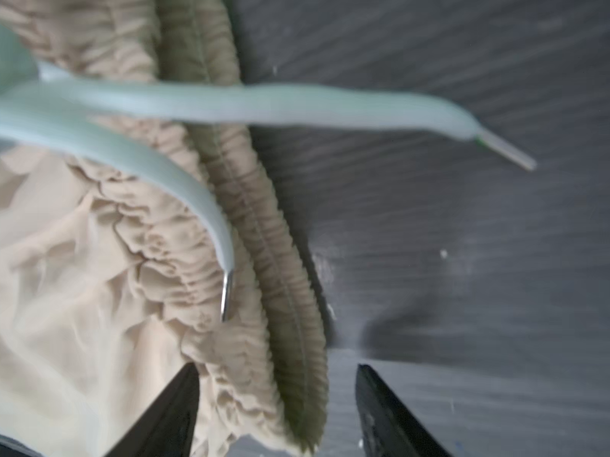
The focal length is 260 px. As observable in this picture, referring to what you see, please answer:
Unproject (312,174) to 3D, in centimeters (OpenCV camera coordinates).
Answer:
(0.2, -1.5, 8.0)

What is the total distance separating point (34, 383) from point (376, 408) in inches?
9.94

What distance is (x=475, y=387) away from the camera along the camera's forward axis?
0.323ft

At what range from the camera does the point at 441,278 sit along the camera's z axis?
0.279ft

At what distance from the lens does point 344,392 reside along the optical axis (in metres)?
0.116

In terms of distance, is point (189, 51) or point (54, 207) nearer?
point (189, 51)

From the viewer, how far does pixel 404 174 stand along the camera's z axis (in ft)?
0.247

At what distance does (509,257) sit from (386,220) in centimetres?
3.4

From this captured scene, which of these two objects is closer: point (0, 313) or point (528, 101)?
point (528, 101)

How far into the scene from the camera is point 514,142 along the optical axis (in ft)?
0.221

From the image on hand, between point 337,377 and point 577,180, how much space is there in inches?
3.90

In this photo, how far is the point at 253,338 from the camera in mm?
90

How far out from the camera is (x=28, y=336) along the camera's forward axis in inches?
5.29

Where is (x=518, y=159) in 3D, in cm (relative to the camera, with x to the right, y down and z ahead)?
(5.1, -1.6, 6.9)

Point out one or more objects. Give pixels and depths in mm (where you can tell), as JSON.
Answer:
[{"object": "gathered elastic waistband", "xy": [264, 277], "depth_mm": 91}, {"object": "white drawstring", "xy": [244, 103]}]

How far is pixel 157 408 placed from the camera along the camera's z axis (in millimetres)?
64

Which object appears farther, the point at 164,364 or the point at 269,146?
the point at 164,364
